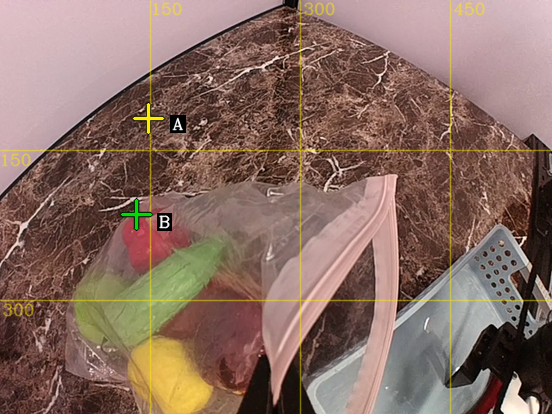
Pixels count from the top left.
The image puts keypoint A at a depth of 41.7 centimetres.
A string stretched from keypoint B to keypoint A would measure 17.4 centimetres.
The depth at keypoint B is 32.6 centimetres.
